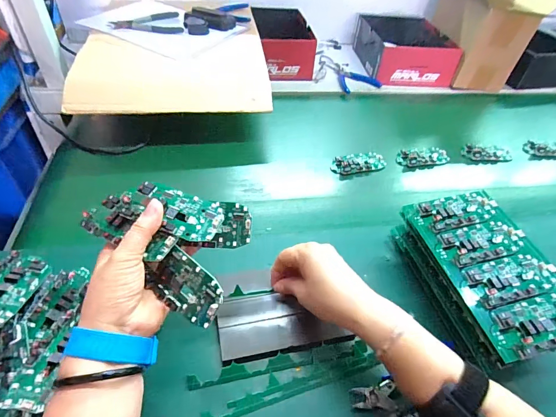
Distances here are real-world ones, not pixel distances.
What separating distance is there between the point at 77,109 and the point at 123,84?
0.319 ft

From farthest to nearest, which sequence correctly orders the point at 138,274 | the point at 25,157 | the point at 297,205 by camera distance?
1. the point at 25,157
2. the point at 297,205
3. the point at 138,274

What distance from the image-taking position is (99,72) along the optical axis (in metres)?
0.601

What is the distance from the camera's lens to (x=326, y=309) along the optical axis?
327mm

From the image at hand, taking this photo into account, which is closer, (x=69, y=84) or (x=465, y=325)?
(x=465, y=325)

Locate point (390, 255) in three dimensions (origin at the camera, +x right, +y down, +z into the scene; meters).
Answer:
(0.152, 0.064, 0.470)

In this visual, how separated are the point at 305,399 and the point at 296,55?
2.220 ft

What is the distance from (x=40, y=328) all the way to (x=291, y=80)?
666mm

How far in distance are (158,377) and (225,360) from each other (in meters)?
0.066

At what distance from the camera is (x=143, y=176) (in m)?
0.631

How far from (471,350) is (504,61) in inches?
26.48

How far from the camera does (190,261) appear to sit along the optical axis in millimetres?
300

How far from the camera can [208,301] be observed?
28.9cm

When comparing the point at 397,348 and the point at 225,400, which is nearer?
the point at 397,348

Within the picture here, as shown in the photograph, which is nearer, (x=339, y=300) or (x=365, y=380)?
(x=339, y=300)

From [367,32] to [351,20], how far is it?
14.1 cm

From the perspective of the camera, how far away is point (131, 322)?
0.907 feet

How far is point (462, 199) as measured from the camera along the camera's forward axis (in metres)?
0.435

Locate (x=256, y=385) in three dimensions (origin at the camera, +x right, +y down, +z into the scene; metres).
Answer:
(-0.021, 0.178, 0.348)

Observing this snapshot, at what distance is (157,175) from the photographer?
645 millimetres

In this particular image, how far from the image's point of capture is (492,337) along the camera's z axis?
0.328 metres

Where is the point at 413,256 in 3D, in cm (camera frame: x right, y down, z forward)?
(17.1, 6.0, 43.8)

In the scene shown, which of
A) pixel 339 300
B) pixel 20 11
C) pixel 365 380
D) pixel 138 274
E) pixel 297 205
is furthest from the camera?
pixel 20 11
